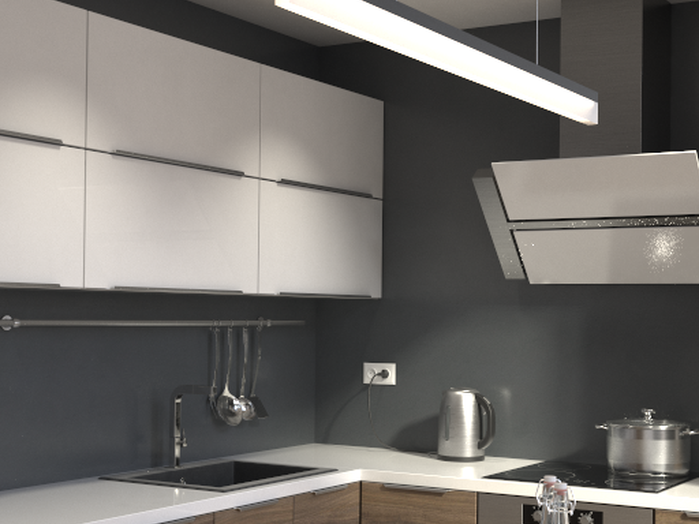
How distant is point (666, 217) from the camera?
4.00 meters

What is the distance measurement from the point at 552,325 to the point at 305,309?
1.06m

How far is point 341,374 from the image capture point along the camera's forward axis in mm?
4951

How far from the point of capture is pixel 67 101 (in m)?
3.44

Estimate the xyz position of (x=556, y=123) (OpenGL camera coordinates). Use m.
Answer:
(0.77, 0.51, -4.49)

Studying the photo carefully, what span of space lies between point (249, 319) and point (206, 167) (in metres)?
0.90

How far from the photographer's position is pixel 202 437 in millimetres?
4402

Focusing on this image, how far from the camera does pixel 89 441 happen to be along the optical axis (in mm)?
3925

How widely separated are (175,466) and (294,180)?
108 cm

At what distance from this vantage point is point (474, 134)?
4676mm

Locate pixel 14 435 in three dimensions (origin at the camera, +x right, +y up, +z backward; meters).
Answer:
(-1.01, -0.52, -3.66)

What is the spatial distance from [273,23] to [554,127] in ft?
3.78

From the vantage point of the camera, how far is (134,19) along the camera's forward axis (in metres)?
4.14

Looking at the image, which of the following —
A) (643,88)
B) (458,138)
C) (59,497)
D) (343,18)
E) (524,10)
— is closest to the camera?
(343,18)

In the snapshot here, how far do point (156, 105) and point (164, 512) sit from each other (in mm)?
1242

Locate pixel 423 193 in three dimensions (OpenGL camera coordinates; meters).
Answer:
(0.29, 0.27, -4.78)

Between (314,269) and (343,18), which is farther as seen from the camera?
(314,269)

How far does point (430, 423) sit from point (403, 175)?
0.99 m

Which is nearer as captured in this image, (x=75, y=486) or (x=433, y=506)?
(x=75, y=486)

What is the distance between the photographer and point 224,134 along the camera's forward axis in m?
4.03

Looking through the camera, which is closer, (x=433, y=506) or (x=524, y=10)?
(x=433, y=506)

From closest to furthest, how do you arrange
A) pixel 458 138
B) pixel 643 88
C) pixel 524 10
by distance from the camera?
pixel 643 88 < pixel 524 10 < pixel 458 138

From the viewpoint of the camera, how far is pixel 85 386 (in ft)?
12.8
